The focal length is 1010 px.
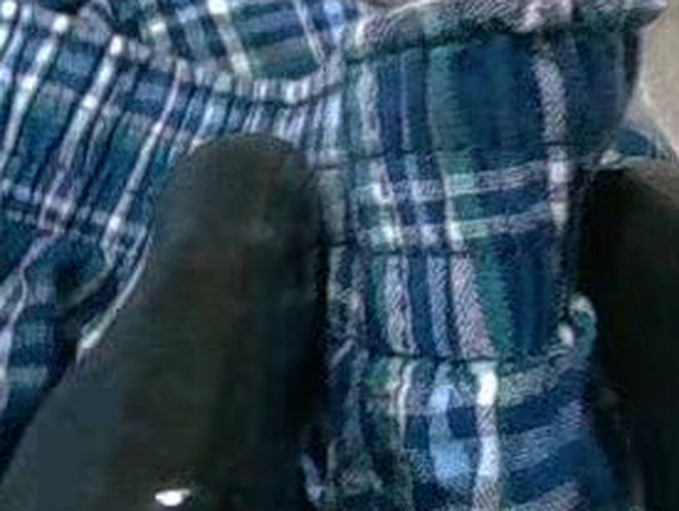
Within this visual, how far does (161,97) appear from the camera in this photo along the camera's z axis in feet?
0.399

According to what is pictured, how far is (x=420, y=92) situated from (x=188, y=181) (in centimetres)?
2.4

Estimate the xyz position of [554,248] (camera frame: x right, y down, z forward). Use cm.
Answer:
(1.7, -0.1, 7.8)

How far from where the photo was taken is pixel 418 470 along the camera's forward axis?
0.078 metres

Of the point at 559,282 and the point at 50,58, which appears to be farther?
the point at 50,58

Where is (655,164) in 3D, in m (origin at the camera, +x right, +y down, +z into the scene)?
(0.030, -0.009, 0.094)

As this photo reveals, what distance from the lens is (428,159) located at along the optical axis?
7.8 centimetres

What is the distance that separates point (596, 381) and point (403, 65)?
3.5 centimetres

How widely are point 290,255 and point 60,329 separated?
0.145 feet

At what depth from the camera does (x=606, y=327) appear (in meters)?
0.090

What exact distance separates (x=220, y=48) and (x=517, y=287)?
6.2 cm

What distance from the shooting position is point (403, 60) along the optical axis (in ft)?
0.252

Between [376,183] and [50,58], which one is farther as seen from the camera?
[50,58]

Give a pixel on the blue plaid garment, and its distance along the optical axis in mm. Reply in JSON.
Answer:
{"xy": [418, 253], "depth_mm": 79}

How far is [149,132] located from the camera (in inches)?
4.74

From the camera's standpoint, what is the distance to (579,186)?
0.080 m

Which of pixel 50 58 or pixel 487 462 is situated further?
pixel 50 58

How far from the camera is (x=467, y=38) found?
0.074 meters
